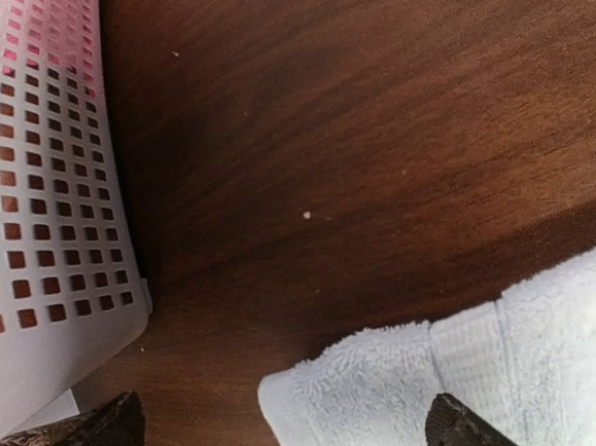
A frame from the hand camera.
For someone behind the camera facing the same way, is the basket at column 44, row 295 on their left-hand side?
Options: no | yes

yes

Would the test x > width / 2 evaluate to true for the towel at column 518, row 357?
Options: yes | no

yes

